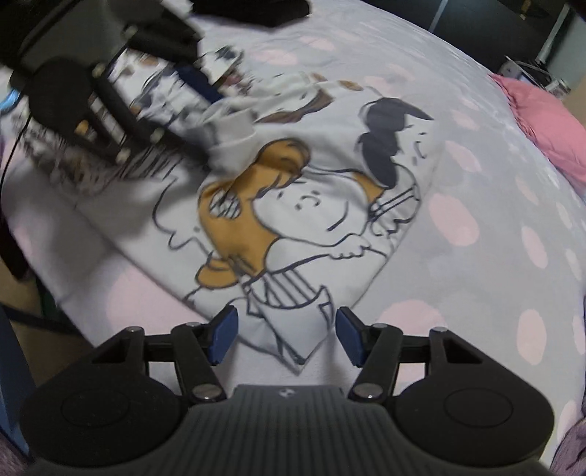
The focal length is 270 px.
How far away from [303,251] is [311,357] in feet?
0.240

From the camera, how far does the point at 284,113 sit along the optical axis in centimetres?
24.8

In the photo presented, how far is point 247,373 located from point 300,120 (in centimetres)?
21.7

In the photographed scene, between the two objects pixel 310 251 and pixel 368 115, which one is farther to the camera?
pixel 368 115

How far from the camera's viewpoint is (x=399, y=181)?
22.3 centimetres

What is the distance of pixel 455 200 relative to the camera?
27.7 cm

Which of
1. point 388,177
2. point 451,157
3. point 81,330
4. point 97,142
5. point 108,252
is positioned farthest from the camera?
point 451,157

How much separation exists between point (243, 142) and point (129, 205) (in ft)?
0.346

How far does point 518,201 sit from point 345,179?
0.339 metres

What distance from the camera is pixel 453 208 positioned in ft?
0.887

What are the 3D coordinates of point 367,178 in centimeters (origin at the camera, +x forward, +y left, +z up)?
(22.6, -6.9, 5.9)

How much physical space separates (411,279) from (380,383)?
0.171m

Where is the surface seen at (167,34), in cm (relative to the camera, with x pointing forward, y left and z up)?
(14.3, 8.9, 15.6)

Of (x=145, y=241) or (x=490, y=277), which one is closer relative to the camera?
(x=145, y=241)

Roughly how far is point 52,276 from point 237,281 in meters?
0.158

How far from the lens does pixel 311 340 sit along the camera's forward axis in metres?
0.172

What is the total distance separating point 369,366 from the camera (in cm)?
7.0

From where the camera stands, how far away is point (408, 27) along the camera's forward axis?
34.23 inches

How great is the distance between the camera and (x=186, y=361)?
6.8cm

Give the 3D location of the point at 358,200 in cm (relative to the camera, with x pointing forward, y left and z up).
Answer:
(22.6, -5.9, 4.0)

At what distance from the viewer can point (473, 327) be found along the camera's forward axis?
20.2 cm

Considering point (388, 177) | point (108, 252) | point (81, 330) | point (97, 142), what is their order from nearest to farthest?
point (97, 142) < point (81, 330) < point (108, 252) < point (388, 177)

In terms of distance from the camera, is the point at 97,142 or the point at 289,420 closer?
the point at 289,420
